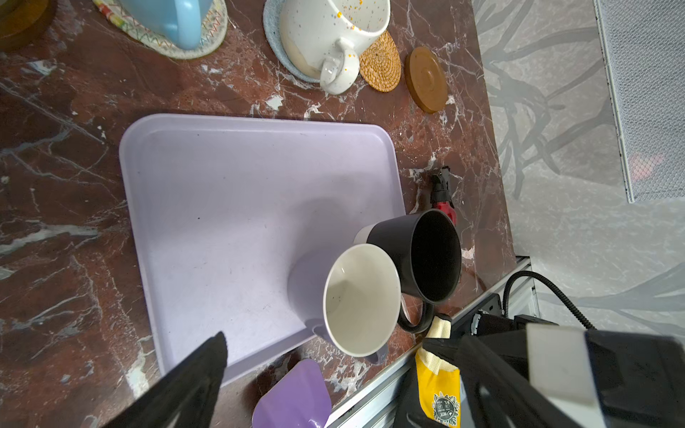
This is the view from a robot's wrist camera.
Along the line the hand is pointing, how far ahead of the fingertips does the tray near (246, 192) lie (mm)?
Approximately 166 mm
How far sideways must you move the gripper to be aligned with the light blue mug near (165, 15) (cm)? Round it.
Left: 13 cm
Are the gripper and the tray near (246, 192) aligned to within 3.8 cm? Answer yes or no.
No
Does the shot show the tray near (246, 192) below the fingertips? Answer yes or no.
No
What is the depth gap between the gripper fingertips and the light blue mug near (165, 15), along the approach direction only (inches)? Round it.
Approximately 7 in
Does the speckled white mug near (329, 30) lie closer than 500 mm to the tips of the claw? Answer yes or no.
Yes
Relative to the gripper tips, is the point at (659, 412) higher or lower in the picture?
Lower
